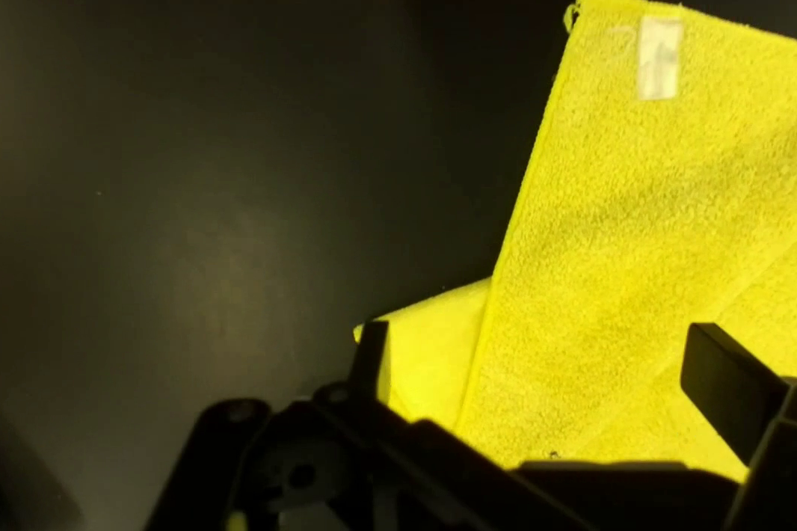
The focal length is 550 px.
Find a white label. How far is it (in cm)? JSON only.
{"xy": [659, 59], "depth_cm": 26.9}
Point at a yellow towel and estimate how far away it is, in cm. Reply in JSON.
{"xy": [687, 218], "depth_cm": 27.6}
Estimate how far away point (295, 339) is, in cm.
34.6
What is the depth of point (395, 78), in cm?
29.9
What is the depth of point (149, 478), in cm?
39.5
